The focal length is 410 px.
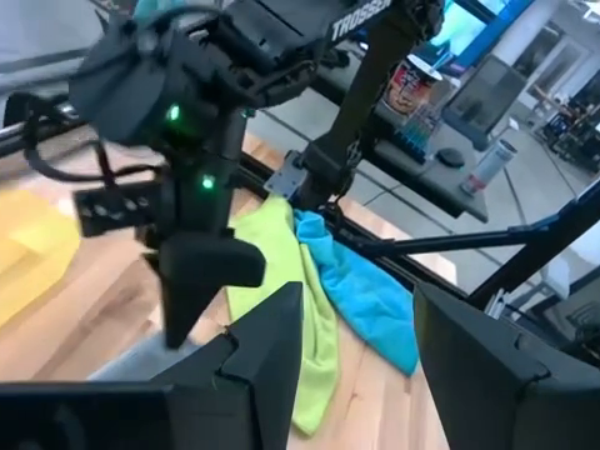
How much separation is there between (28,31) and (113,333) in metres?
2.685

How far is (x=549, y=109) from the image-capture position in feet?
13.174

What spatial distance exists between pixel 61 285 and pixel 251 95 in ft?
1.045

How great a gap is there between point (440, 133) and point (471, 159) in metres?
0.138

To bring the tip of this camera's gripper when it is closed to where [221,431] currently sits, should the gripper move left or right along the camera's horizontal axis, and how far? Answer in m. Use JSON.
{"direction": "left", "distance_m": 0.025}

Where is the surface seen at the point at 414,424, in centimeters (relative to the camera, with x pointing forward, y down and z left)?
(52.5, 26.5, -15.2)

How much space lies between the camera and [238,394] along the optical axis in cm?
5.4

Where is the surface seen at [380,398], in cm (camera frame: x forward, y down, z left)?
(53.3, 23.2, -10.8)

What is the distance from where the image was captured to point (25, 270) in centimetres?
43.9

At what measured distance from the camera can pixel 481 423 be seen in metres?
0.068

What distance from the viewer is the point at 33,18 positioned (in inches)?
99.23

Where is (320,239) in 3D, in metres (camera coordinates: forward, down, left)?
(0.650, 0.023, -0.034)

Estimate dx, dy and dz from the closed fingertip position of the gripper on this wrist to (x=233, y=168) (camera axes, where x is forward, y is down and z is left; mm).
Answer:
(206, -64, 67)

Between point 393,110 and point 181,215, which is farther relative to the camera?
point 393,110

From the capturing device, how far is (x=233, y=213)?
2.195ft

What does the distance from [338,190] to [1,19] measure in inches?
103.72

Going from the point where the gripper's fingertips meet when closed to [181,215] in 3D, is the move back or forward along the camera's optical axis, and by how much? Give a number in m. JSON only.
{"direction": "forward", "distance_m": 0.191}

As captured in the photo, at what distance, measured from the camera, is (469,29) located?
113.7 centimetres

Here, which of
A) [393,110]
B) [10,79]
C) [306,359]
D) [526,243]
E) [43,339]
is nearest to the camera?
[43,339]

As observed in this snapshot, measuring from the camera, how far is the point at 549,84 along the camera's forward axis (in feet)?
12.985

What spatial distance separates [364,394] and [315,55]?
41.8 cm

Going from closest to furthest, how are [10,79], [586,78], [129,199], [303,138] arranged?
[129,199]
[10,79]
[303,138]
[586,78]

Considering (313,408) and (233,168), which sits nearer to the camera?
(233,168)

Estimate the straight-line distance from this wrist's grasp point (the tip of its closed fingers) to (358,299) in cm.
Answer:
52.8

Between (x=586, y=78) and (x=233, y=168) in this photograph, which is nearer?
(x=233, y=168)

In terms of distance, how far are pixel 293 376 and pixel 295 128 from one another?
297.4 centimetres

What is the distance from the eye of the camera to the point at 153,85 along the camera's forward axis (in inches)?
9.09
